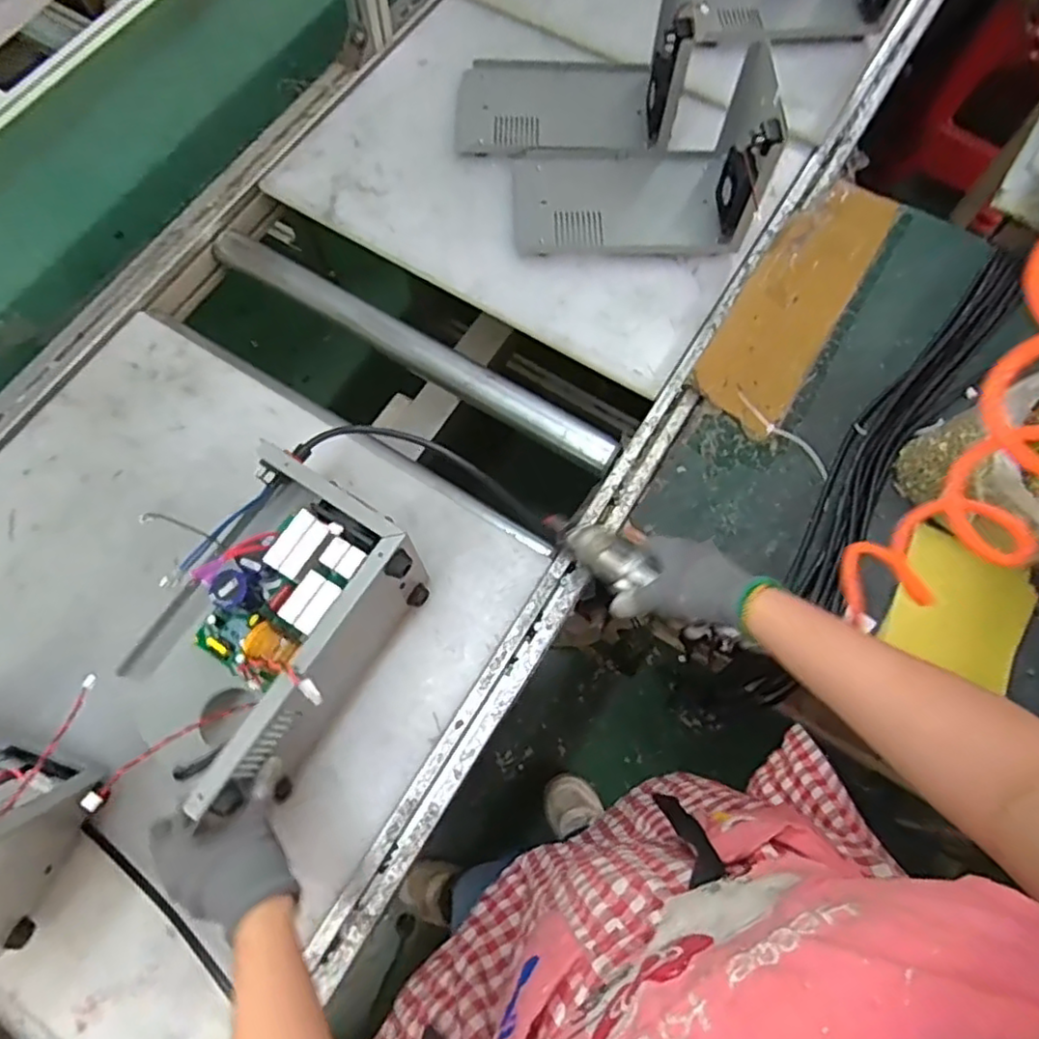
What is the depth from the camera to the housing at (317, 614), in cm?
59.6
